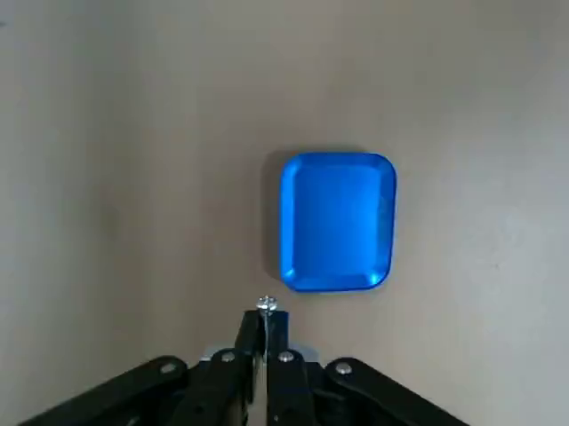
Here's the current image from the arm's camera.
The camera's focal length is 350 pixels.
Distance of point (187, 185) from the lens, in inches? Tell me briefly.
Looking through the camera, point (187, 185) is about 10.1 inches away.
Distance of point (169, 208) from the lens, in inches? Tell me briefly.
Looking through the camera, point (169, 208) is about 10.2 inches away.
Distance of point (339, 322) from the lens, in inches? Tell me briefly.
Looking through the camera, point (339, 322) is about 11.4 inches away.
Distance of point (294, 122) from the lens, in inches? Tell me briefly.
Looking through the camera, point (294, 122) is about 10.1 inches away.
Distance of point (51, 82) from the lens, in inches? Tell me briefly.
Looking through the camera, point (51, 82) is about 9.2 inches away.
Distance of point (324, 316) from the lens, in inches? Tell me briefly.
Looking through the camera, point (324, 316) is about 11.3 inches away.
